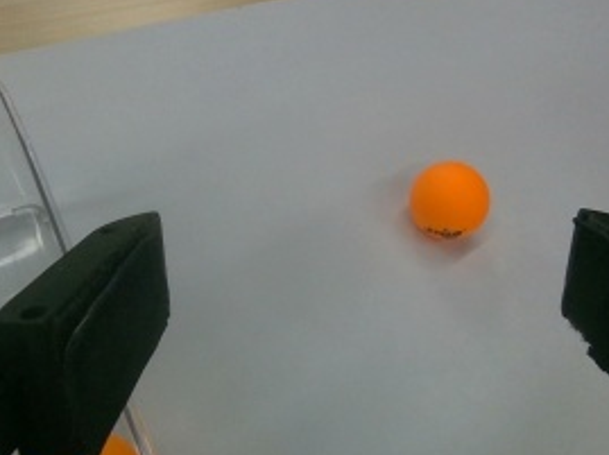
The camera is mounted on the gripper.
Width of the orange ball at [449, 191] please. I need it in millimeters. 39 mm
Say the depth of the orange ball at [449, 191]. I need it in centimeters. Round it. 24 cm
